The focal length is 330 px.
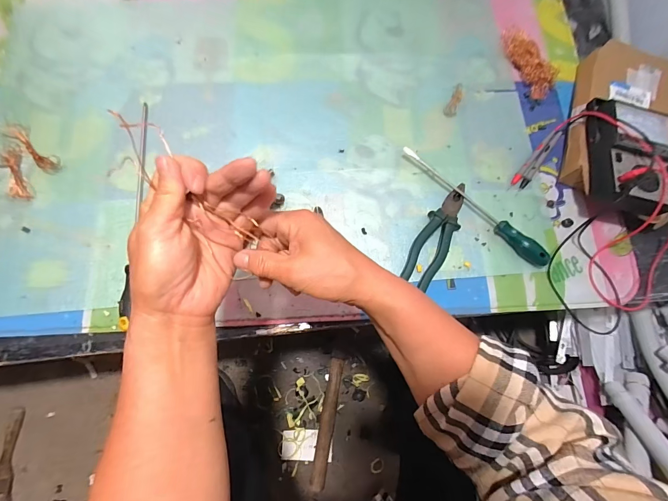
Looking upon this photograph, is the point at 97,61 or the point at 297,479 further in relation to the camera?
the point at 297,479

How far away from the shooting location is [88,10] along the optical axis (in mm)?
646

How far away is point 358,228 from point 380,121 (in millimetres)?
212

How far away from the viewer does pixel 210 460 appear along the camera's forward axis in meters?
0.25

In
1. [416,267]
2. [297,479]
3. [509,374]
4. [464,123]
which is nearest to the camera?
[509,374]

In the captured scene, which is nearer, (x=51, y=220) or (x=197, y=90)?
(x=51, y=220)

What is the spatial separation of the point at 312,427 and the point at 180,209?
25.18 inches

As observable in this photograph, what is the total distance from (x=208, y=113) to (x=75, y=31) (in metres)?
0.32

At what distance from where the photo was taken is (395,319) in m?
0.27

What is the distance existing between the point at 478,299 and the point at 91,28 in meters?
0.85

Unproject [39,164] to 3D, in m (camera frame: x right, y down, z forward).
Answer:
(-0.484, -0.141, 0.548)

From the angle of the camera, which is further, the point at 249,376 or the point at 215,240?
the point at 249,376

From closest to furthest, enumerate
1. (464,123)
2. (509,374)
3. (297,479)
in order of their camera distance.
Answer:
1. (509,374)
2. (464,123)
3. (297,479)

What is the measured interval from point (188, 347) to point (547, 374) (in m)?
0.81

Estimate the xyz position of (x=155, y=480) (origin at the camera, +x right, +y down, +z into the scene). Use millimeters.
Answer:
(-120, 155, 225)

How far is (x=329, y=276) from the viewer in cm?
26.3

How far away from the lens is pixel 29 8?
0.65 m

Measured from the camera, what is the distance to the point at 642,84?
1.968ft

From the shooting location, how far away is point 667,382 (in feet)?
2.05

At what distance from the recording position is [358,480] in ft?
2.31

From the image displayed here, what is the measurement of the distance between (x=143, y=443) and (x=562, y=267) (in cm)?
61.1

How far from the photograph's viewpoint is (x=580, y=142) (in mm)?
555

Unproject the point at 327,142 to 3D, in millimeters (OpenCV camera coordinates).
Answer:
(-12, -188, 580)
